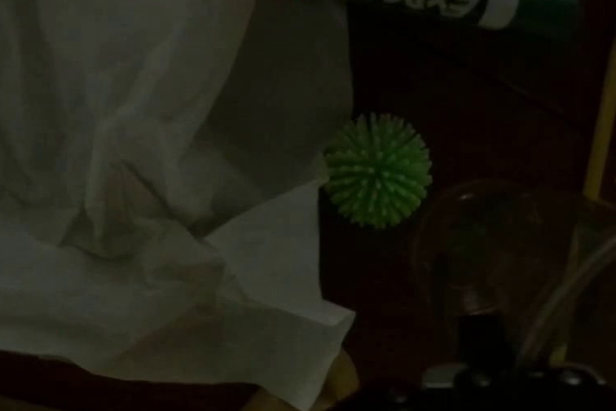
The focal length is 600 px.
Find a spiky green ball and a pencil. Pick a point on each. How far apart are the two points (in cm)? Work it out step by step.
Spiky green ball: at (378, 170), depth ≈ 19.9 cm
Pencil: at (607, 107), depth ≈ 24.1 cm
Gap across the image ≈ 9.7 cm
Depth gap = 24.1 - 19.9 = 4.2 cm
Straight-line distance = sqrt(gap across the image^2 + depth gap^2) = sqrt(9.7^2 + 4.2^2) = 10.6 cm
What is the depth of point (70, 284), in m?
0.19
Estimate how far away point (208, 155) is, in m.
0.19
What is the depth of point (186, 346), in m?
0.23
